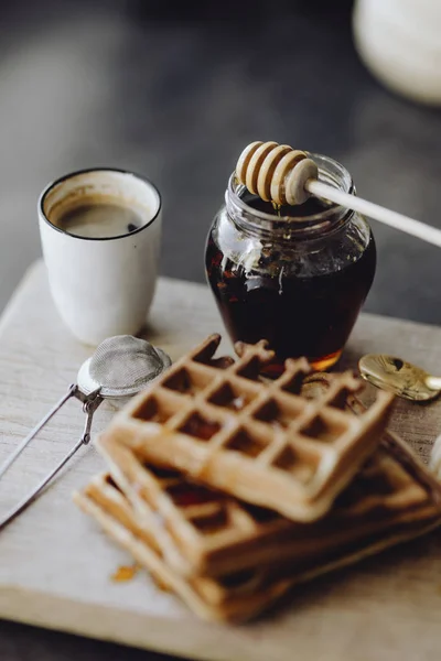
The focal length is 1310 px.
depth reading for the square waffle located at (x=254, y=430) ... 526 mm.
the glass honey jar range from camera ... 593 mm.
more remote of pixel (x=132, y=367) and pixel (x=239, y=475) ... Pixel (x=132, y=367).
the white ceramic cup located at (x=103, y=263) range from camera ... 625 mm.
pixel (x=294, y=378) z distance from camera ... 559 mm.
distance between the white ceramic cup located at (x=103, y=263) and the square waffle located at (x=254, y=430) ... 140 mm.
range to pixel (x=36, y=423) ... 612 mm.
